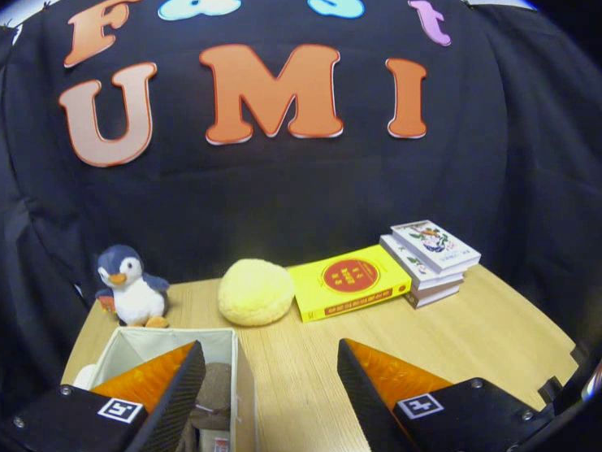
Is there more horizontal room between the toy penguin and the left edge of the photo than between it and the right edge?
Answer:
no
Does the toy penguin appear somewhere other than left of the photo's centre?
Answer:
no
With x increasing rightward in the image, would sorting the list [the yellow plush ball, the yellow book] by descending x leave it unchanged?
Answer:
no
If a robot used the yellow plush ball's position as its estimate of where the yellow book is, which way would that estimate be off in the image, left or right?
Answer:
left
